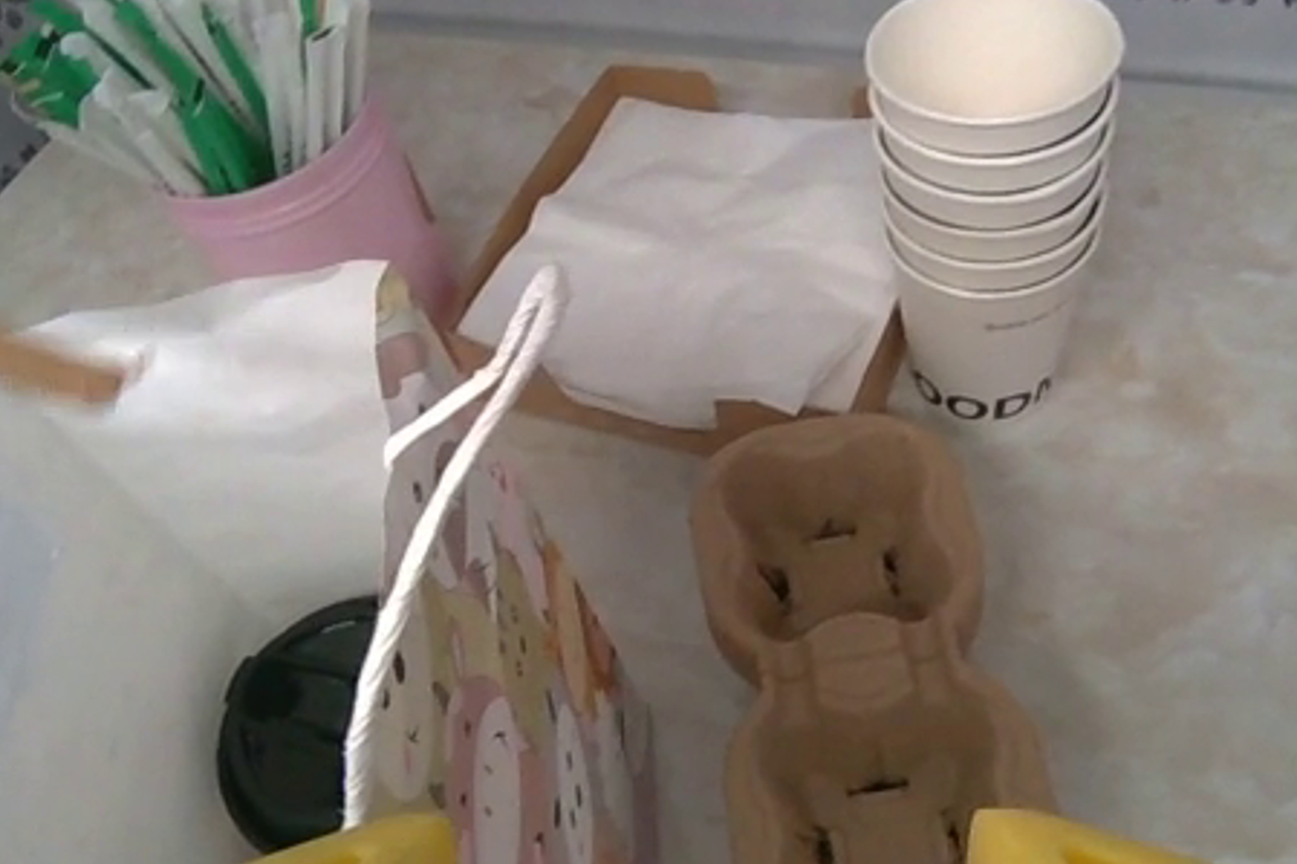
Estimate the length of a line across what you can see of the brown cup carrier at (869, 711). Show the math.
Physical span: about 9.2 cm
Endpoints: (740, 727), (1009, 694)
Apparent span = sqrt((1009 - 740)^2 + (727 - 694)^2) = 271 px
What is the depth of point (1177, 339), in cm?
54.8
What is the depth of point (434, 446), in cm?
23.7
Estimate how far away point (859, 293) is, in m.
0.53
